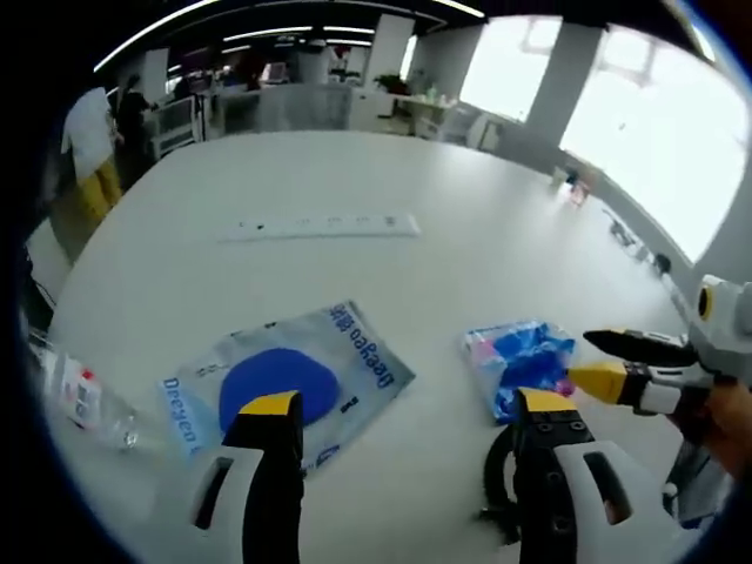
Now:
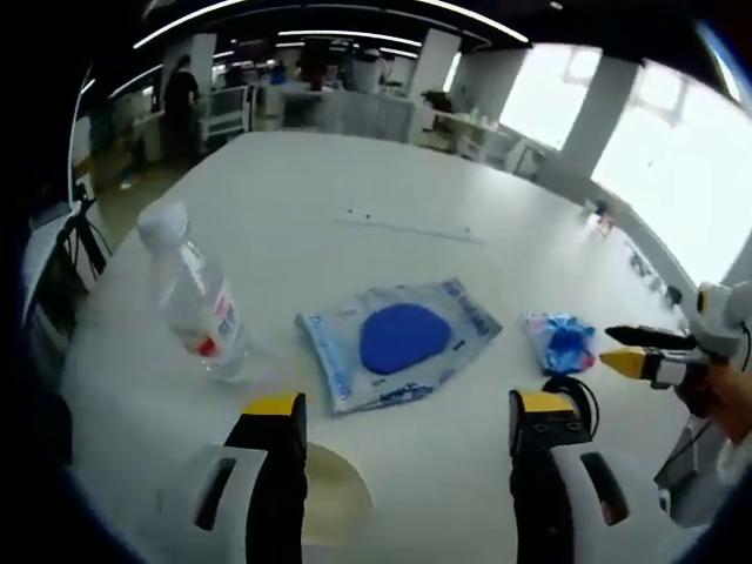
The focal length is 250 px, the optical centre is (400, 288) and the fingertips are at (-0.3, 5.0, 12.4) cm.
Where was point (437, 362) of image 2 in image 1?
[316, 434]
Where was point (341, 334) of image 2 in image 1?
[199, 400]
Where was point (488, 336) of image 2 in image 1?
[393, 388]
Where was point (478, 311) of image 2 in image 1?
[378, 351]
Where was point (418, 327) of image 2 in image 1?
[291, 382]
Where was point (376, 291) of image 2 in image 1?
[240, 336]
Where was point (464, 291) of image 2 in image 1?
[361, 320]
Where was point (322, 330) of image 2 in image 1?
[179, 397]
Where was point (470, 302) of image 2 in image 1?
[367, 336]
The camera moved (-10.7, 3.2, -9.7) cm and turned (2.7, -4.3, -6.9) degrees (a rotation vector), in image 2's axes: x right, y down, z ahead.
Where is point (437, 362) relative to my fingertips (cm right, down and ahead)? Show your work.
Match in image 1: (316, 434)
Lens distortion: too large to triangulate
Estimated depth ≈ 25.9 cm
Right of the camera ≈ 4.0 cm
Down from the camera ≈ 7.9 cm
From the fingertips = (right, down, depth) − fingertips = (4.0, 7.9, 25.9) − (-0.3, 5.0, 12.4) = (4.3, 2.9, 13.5) cm
If I closed now, would that point be between the fingertips? no
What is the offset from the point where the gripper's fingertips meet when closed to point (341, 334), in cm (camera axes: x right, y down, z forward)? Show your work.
Match in image 1: (199, 400)
Lens distortion: too large to triangulate
Estimated depth ≈ 24.9 cm
Right of the camera ≈ -6.1 cm
Down from the camera ≈ 4.7 cm
From the fingertips = (right, down, depth) − fingertips = (-6.1, 4.7, 24.9) − (-0.3, 5.0, 12.4) = (-5.8, -0.3, 12.5) cm
If I closed now, would that point be between the fingertips? no
